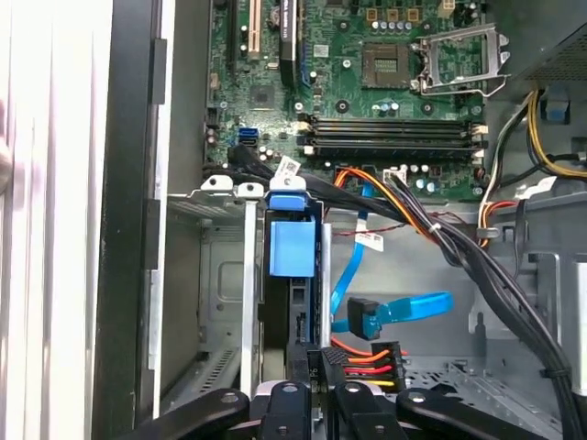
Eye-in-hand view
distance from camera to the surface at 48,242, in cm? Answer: I'd say 33.7 cm.
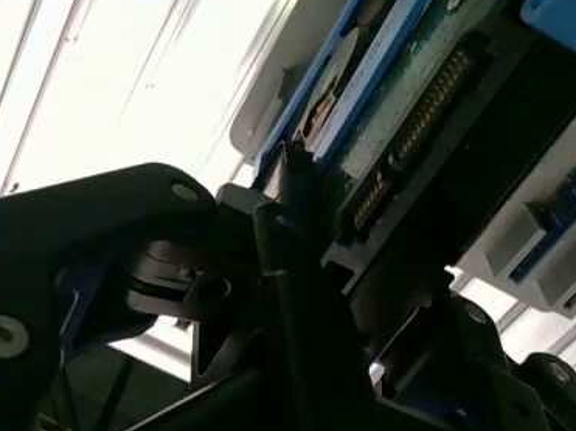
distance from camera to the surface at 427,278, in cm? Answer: I'd say 12.0 cm.
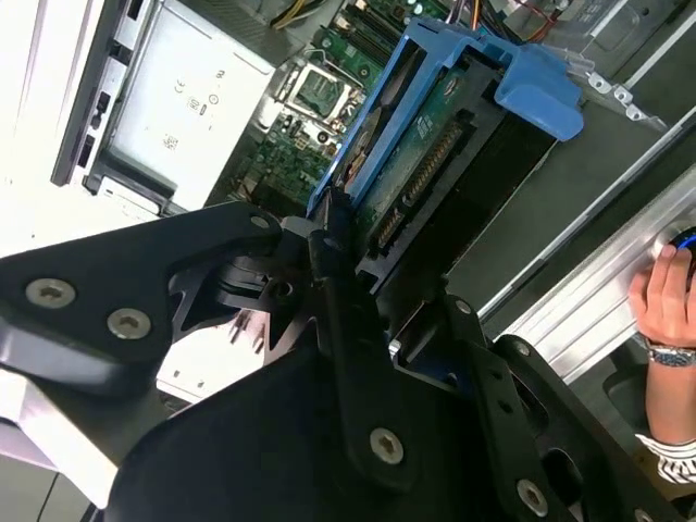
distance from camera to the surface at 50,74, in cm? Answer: I'd say 43.9 cm.
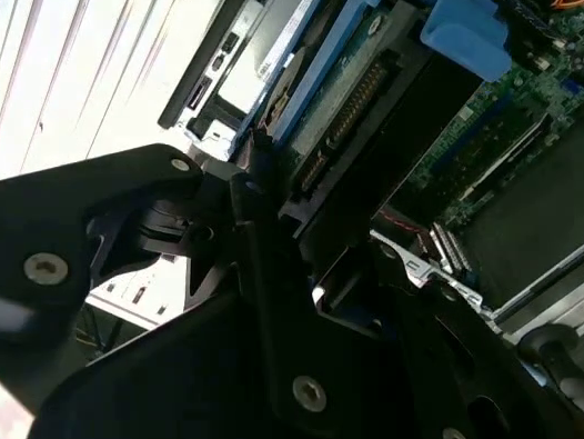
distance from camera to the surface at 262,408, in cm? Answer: I'd say 6.7 cm.
